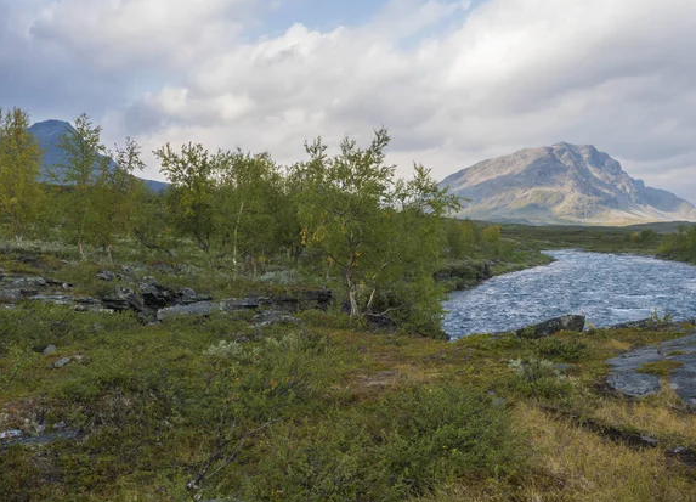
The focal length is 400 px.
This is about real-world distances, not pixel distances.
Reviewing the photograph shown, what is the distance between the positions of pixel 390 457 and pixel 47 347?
38.7 ft

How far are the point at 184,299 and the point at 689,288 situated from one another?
187ft

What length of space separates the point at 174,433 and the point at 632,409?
10246 mm

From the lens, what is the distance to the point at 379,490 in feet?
18.3

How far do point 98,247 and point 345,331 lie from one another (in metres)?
27.7

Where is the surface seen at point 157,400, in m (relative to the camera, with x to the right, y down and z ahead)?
(-4.06, 3.18, 8.46)

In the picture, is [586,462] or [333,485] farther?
[586,462]

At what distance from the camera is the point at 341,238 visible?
71.1ft

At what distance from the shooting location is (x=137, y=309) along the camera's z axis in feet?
67.7

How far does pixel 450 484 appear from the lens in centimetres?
560

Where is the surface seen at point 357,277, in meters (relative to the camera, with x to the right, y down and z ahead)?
(0.59, 1.65, 24.65)

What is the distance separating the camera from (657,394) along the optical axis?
10507mm

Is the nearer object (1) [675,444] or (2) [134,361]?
(1) [675,444]

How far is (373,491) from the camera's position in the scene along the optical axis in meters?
5.48

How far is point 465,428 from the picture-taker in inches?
269

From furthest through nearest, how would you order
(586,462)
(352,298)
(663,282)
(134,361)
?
(663,282)
(352,298)
(134,361)
(586,462)

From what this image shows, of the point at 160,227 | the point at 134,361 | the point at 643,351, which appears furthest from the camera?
the point at 160,227

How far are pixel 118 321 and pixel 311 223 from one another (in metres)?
10.3

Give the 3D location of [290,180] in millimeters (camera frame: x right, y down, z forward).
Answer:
(-5954, -7320, 41636)

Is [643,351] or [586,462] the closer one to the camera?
[586,462]

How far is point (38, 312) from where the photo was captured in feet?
47.8

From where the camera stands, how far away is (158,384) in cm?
880

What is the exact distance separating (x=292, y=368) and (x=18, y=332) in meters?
9.17
